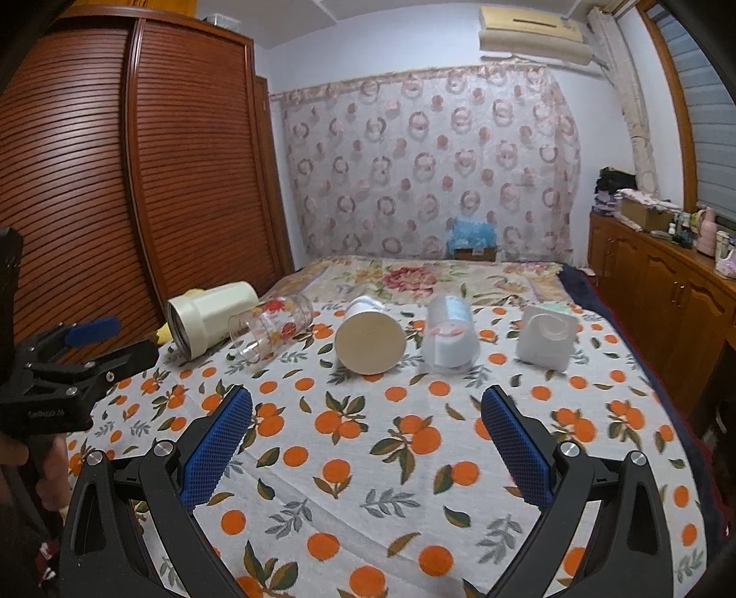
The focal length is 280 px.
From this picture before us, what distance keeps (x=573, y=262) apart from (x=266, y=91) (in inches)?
112.11

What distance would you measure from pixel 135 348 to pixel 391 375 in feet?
0.756

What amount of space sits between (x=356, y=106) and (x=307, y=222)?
106.4cm

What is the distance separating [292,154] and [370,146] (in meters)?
0.668

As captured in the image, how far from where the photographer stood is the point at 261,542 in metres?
0.130

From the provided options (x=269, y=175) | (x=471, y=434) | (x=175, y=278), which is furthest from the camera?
(x=269, y=175)

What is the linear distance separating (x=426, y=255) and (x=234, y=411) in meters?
2.167

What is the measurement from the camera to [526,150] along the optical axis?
5.036 ft

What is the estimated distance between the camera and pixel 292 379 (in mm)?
296

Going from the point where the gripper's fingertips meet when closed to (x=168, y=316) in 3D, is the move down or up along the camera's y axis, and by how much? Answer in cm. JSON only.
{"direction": "up", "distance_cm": 2.7}

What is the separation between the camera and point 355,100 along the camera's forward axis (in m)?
1.734

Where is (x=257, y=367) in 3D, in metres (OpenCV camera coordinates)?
(-0.132, 0.070, 0.322)

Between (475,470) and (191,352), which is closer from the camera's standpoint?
(475,470)

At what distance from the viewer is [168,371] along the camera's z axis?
1.068 ft

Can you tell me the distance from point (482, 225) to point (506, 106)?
37.22 inches

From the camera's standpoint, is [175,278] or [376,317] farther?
[175,278]

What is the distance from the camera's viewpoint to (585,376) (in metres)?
0.223

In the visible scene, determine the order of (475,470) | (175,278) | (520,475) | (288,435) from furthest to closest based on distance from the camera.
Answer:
(175,278) > (288,435) > (475,470) > (520,475)

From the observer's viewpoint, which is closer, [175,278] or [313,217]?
[175,278]

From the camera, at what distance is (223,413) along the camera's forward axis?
8.7 centimetres

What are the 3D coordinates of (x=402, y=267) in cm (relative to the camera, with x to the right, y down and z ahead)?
(18.1, -22.0, 142.5)

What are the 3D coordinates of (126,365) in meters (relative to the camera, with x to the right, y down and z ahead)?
(-0.135, 0.031, 0.114)

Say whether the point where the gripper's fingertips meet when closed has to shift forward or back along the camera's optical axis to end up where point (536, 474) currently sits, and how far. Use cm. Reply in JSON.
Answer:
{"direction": "back", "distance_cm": 7.0}

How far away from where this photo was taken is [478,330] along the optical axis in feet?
1.106

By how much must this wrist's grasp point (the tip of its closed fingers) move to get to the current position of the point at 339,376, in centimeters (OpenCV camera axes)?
(-2.9, 3.3, 16.2)

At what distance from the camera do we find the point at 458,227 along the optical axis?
6.397ft

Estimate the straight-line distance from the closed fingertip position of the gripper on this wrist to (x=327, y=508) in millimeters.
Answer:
105
